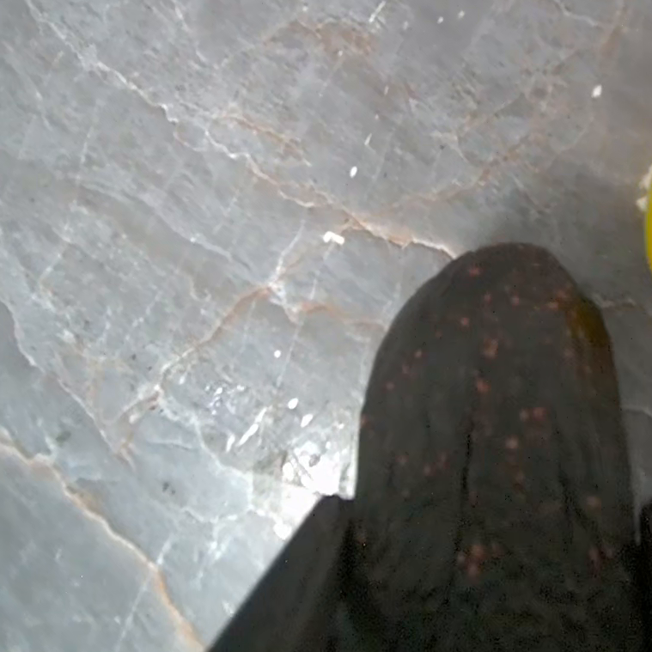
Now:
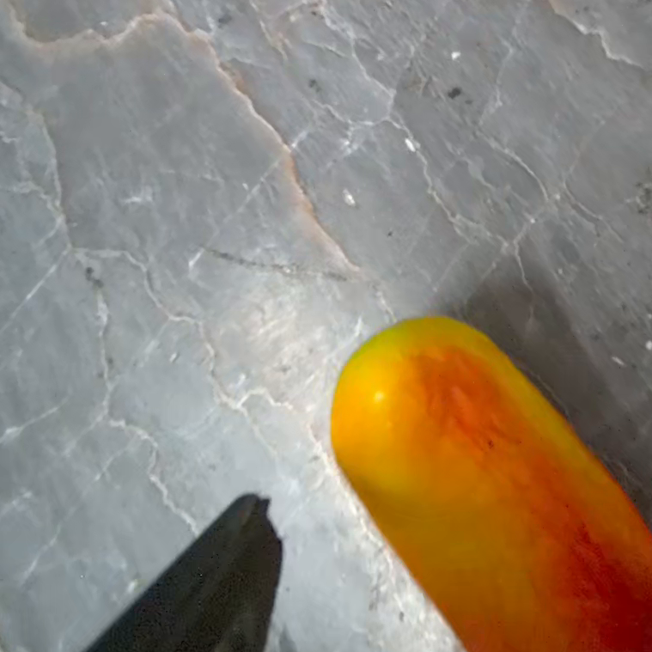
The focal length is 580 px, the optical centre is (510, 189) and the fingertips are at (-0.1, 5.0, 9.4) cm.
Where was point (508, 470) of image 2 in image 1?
out of view
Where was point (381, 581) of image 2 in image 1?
out of view
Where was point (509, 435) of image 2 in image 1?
out of view
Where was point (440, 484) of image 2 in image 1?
out of view
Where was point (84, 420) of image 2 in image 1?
out of view
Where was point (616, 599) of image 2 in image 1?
out of view
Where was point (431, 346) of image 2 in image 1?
out of view
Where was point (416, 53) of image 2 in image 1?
[265, 427]
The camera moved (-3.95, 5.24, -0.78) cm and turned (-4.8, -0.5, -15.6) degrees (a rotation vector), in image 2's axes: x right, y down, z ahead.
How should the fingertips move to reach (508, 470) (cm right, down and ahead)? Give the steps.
In image 1: out of view, so can't triangulate
Estimated depth ≈ 10.1 cm
Right of the camera ≈ 0.0 cm
Down from the camera ≈ 4.6 cm
From the fingertips = (right, down, depth) - fingertips = (0.0, 4.6, 10.1) - (-0.1, 5.0, 9.4) = (0.1, -0.4, 0.7) cm
Between the fingers? maybe
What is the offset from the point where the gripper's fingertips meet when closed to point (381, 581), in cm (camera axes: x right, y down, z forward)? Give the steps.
In image 1: out of view, so can't triangulate
Estimated depth ≈ 13.2 cm
Right of the camera ≈ -2.9 cm
Down from the camera ≈ 8.4 cm
From the fingertips = (right, down, depth) - fingertips = (-2.9, 8.4, 13.2) - (-0.1, 5.0, 9.4) = (-2.8, 3.4, 3.8) cm
Between the fingers? no
